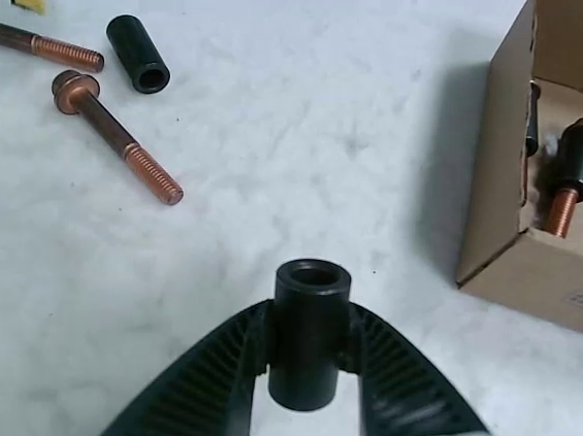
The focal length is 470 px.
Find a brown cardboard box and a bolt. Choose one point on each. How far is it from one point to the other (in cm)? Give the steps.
Brown cardboard box: pixel (579, 46), depth: about 23.1 cm
Bolt: pixel (74, 90), depth: about 20.1 cm
Gap across the image: about 23.5 cm
Depth gap = 23.1 - 20.1 = 3.0 cm
Total distance = sqrt(gap across the image^2 + depth gap^2) = sqrt(23.5^2 + 3.0^2) = 23.7 cm
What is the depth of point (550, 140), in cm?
23.8
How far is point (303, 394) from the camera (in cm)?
12.7
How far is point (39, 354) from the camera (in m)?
0.165
